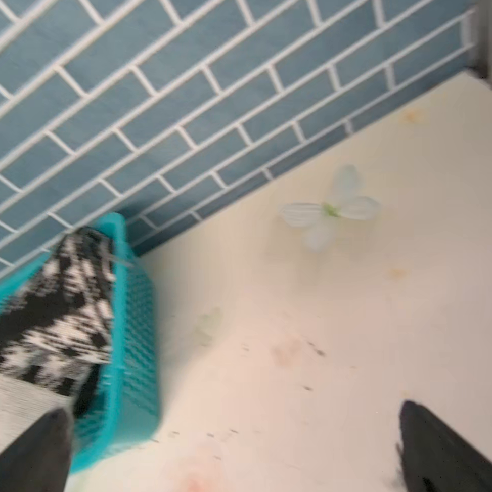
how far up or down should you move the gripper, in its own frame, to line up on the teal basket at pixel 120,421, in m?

You'd move 0.202 meters down.

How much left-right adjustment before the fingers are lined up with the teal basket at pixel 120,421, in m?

It's 0.093 meters left.

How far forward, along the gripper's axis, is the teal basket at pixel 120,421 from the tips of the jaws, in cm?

Around 13.9 centimeters to go.

